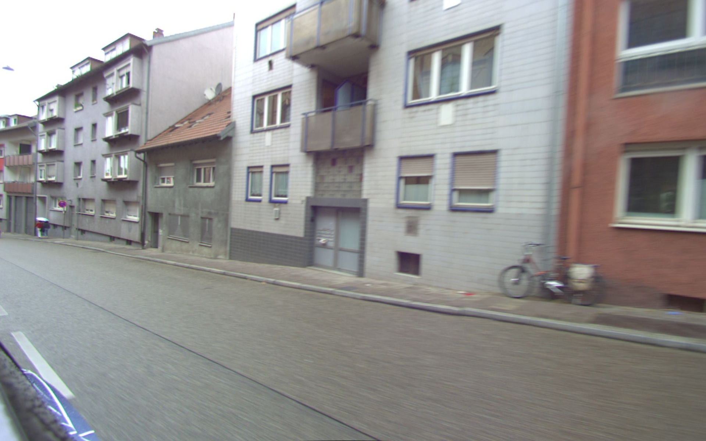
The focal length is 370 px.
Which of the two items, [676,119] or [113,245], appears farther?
[113,245]

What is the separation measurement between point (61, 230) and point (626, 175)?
39.8m

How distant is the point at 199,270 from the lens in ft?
43.6

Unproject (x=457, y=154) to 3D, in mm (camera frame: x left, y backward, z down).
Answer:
(-2657, -8864, -1530)

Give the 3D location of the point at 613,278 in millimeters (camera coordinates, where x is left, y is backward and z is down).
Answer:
(-4875, -6716, 1055)

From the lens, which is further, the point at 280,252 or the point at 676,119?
the point at 280,252

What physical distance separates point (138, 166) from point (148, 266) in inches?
403

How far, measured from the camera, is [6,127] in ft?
136

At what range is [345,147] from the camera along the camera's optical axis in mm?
10843

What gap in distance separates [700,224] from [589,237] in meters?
1.56

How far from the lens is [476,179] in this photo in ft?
27.9

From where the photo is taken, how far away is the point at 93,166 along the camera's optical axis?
2839cm

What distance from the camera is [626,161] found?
6.75 metres

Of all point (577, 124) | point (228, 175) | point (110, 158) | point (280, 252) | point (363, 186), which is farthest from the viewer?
point (110, 158)

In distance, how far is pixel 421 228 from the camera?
9350 millimetres

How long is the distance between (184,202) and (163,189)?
2722 mm

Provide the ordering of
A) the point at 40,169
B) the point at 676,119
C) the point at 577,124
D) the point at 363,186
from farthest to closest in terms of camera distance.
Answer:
the point at 40,169 > the point at 363,186 > the point at 577,124 > the point at 676,119

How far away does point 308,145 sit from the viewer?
11911 millimetres

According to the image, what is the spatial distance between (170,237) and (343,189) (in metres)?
12.2

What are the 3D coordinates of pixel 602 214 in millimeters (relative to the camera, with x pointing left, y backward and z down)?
(-4732, -6807, -82)

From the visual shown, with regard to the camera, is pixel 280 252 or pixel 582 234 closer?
pixel 582 234

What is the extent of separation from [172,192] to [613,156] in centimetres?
1870

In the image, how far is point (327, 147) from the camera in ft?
37.2
